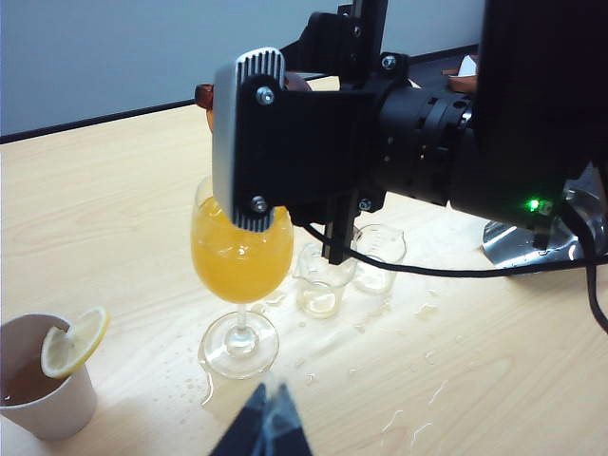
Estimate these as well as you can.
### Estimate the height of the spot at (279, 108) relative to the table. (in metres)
0.307 m

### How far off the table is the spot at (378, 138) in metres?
0.278 m

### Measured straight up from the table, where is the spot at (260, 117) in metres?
0.305 m

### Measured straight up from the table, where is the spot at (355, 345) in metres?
0.000 m

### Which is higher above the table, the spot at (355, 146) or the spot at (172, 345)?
The spot at (355, 146)

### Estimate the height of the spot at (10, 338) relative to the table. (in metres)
0.081 m

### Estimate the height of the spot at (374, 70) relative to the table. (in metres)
0.297 m

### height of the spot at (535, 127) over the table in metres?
0.313 m

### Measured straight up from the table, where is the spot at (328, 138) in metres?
0.287 m

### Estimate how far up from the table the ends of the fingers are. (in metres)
0.306 m

